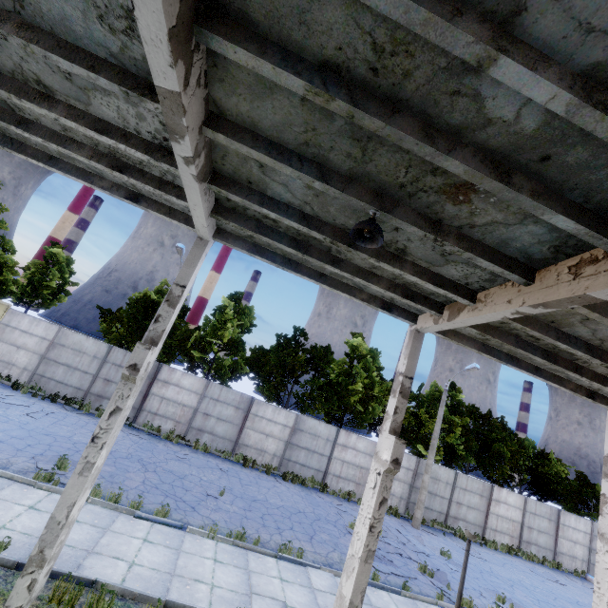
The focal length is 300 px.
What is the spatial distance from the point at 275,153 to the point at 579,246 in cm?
460

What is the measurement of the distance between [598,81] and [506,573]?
23050mm

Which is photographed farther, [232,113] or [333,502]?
[333,502]

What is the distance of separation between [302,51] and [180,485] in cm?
1439

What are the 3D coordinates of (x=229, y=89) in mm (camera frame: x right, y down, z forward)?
(-969, -2784, 3951)

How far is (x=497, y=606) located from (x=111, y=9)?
18.7 m

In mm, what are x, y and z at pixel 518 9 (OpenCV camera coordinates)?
(1727, -2371, 2451)

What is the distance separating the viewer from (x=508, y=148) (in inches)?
136

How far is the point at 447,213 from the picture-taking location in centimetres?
462

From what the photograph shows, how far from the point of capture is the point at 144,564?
738 centimetres

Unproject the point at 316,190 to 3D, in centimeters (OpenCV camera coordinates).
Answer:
(22, -191, 512)

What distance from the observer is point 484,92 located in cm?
304

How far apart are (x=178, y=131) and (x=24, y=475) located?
11.2 m

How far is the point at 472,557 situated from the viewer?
55.6 feet

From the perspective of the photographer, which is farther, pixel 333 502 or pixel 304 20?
pixel 333 502

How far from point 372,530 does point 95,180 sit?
10.0 m

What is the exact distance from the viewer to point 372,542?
6.57 meters

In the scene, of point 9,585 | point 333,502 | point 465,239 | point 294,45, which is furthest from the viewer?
point 333,502

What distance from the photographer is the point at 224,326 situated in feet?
75.9

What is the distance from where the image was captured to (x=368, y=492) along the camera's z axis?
714 cm

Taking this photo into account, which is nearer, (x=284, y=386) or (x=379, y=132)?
(x=379, y=132)

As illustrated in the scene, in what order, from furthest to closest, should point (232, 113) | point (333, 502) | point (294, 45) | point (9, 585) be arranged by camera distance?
point (333, 502) > point (9, 585) > point (232, 113) > point (294, 45)

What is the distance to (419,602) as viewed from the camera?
10273mm
